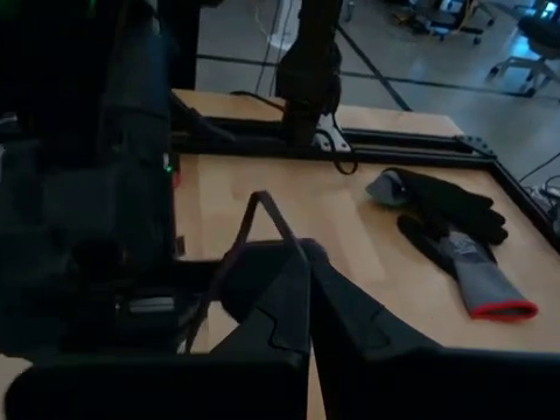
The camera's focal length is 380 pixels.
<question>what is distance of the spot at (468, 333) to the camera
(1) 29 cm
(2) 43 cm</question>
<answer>2</answer>
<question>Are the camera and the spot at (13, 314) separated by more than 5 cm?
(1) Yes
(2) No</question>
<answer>1</answer>
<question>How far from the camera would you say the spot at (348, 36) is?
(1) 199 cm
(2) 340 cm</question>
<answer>2</answer>
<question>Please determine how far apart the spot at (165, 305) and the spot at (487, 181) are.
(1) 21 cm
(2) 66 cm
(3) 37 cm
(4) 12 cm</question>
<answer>2</answer>
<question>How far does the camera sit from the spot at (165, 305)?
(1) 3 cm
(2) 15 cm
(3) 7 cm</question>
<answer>2</answer>
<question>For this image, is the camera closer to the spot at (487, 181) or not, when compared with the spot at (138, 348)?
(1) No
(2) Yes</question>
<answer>1</answer>
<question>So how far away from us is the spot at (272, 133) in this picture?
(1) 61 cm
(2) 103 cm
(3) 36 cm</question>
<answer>1</answer>
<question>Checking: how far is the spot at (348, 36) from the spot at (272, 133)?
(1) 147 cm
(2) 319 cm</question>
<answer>2</answer>
